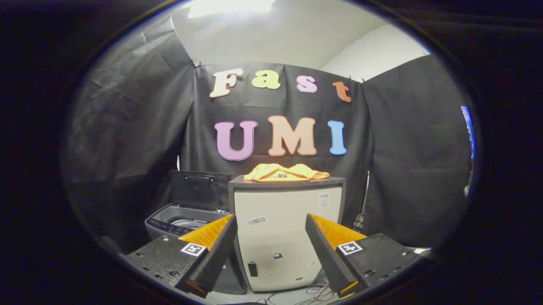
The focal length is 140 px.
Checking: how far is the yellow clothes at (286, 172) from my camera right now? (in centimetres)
45.8 cm

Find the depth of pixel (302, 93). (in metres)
0.937 m

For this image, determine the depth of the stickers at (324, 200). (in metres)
0.394 m

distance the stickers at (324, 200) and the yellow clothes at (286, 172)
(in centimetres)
16.2 cm

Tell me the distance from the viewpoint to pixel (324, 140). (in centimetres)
92.2 cm

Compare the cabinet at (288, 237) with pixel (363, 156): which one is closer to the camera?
the cabinet at (288, 237)

